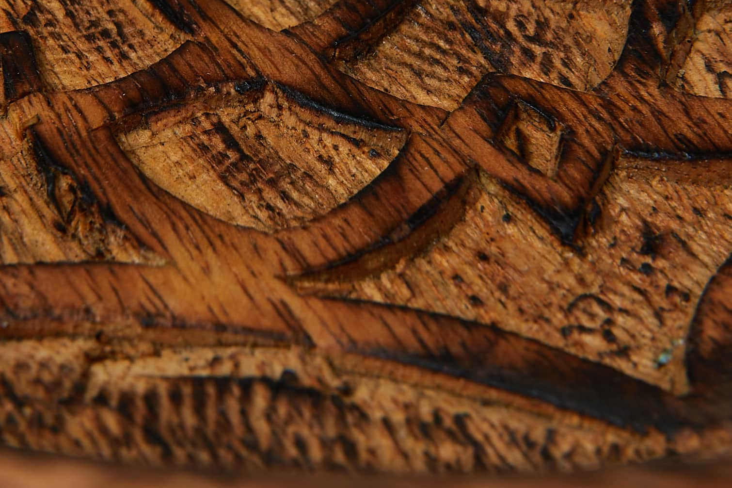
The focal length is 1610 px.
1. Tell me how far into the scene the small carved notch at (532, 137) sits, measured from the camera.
14.4 cm.
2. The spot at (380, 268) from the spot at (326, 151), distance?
1.2 cm.
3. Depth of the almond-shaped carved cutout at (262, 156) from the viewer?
14.3 cm.
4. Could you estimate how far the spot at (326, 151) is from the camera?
14.3 cm.
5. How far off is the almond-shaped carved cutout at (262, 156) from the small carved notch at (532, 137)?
2.4 cm.
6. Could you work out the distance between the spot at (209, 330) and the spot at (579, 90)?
4.1 cm.
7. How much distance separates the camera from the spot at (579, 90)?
14.6 cm.
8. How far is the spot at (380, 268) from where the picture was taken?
13.6 cm.
